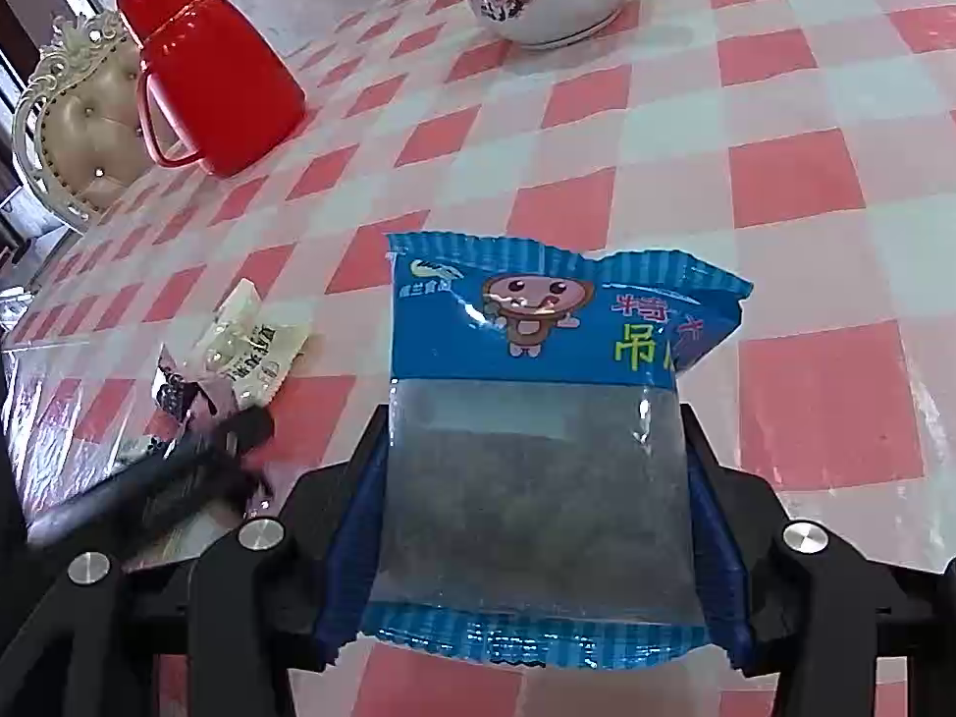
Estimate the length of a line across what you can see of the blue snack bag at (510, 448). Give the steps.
Physical size ≈ 5.2 cm
Endpoints: (390, 439), (685, 463)
Apparent size = sqrt((685 - 390)^2 + (463 - 439)^2) = 296 px
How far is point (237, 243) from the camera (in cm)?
43.8
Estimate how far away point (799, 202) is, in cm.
23.0
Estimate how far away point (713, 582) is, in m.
0.079
